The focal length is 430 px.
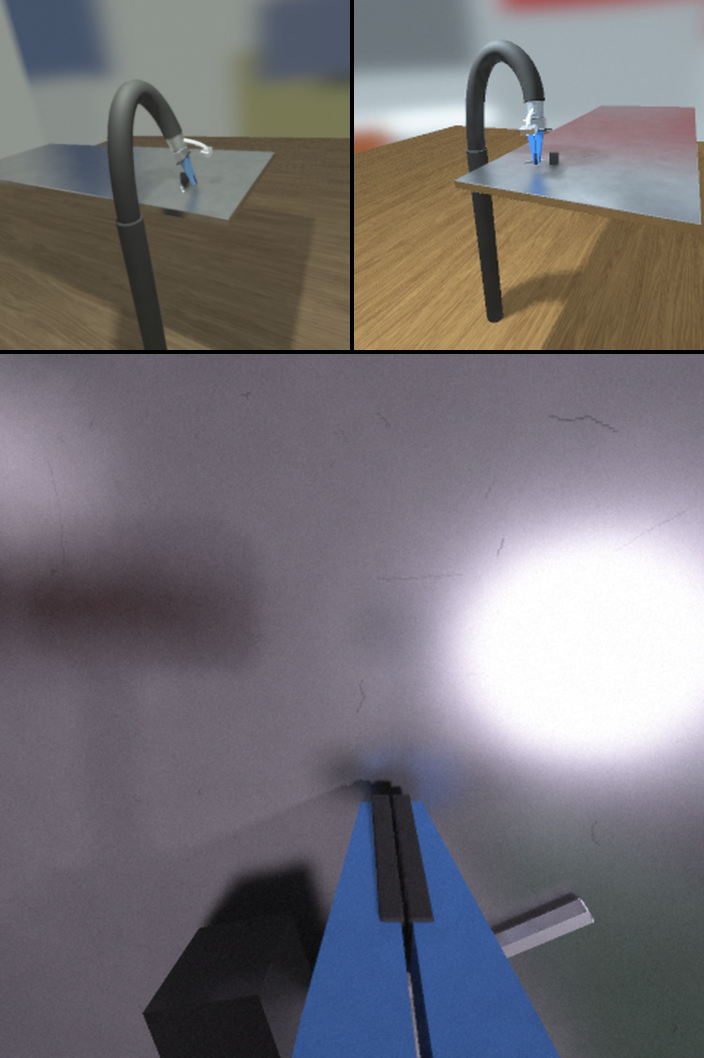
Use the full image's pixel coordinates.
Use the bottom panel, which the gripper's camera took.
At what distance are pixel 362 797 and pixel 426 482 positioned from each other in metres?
0.098

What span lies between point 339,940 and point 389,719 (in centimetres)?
6.8

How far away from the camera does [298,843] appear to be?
0.148m

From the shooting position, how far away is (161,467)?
0.131m

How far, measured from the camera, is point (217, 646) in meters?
0.139

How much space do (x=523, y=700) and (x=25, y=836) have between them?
0.185 metres

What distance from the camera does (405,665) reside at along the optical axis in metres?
0.134

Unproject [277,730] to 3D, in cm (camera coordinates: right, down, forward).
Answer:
(-2.5, 0.8, 14.2)

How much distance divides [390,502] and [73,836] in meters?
0.160

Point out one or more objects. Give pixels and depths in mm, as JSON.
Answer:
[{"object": "block", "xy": [233, 992], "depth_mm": 120}]

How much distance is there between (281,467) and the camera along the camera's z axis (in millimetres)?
128

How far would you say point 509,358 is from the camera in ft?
0.384

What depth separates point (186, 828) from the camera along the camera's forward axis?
15.1 cm

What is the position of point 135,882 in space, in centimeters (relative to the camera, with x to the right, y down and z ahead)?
(-8.0, 6.6, 15.7)

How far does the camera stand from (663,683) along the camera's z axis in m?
0.127
